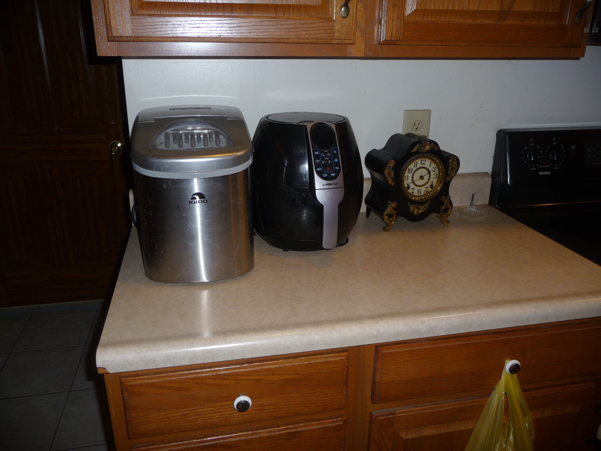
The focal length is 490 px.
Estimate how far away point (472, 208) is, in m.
1.434
